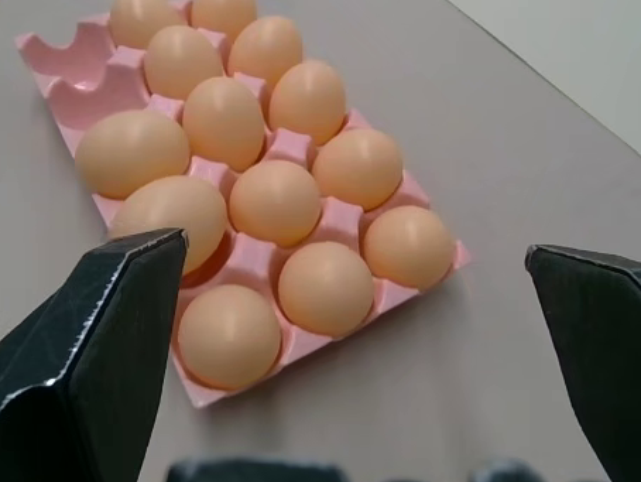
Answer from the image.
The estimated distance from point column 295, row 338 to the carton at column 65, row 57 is 0.212 m.
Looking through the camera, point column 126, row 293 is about 0.071 m away.
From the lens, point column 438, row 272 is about 0.238 m away.
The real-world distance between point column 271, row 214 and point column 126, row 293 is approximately 0.163 m.
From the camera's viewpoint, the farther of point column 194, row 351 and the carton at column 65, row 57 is the carton at column 65, row 57.
